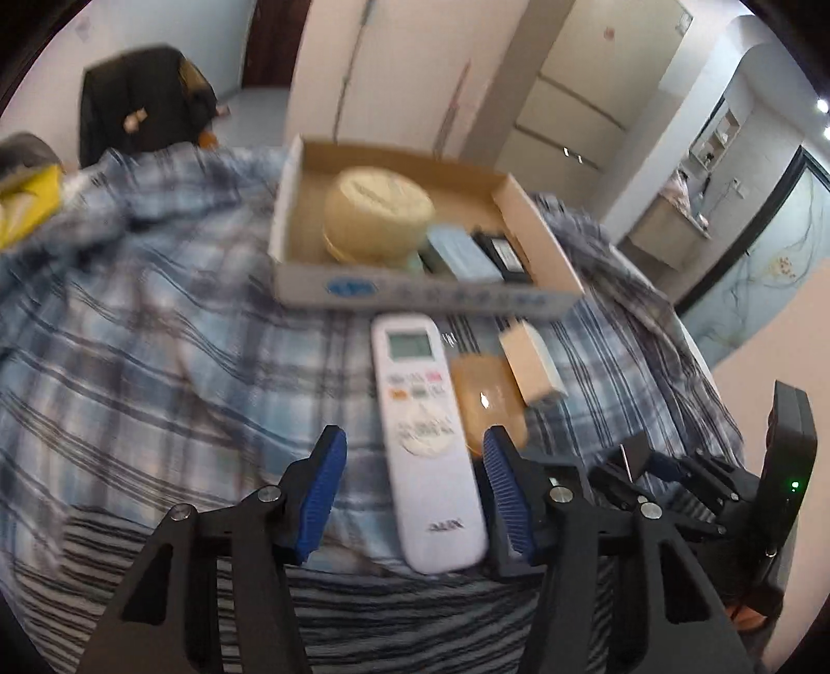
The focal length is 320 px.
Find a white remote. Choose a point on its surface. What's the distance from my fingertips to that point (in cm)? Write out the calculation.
Where the fingertips would meet: pixel (413, 433), depth ≈ 13.1 cm
White remote: pixel (439, 516), depth ≈ 13.3 cm
Ahead = object depth − fingertip depth = 13.3 − 13.1 = 0.2 cm
Right of the fingertips ≈ 1.2 cm
Down from the fingertips ≈ 4.2 cm
Total distance = √(ahead² + right² + down²) = √(0.2² + 1.2² + 4.2²) = 4.4 cm
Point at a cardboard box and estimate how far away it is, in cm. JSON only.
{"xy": [473, 197], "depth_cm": 34.0}
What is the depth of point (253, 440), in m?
0.128
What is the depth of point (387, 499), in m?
0.146
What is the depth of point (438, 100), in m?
1.208
